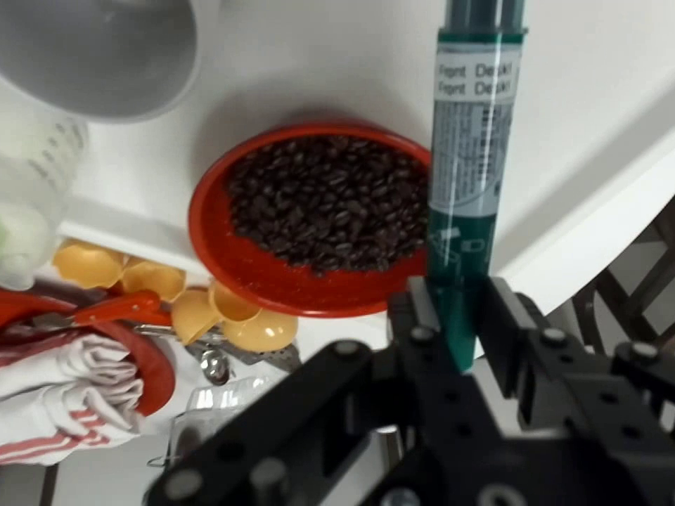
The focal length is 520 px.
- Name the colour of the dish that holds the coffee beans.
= Red-orange
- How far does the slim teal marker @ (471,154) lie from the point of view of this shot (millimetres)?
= 135
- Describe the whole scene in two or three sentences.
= A black gripper holds a teal, pen-shaped item with a printed label above a white surface. Beneath it is a shallow dish of dark coffee beans, with a grey-white round container at the upper left. Yellow-orange scoops, metal utensils and folded white cloth with red stripes are gathered at the lower left.
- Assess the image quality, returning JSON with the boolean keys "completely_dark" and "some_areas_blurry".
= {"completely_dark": false, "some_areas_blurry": true}
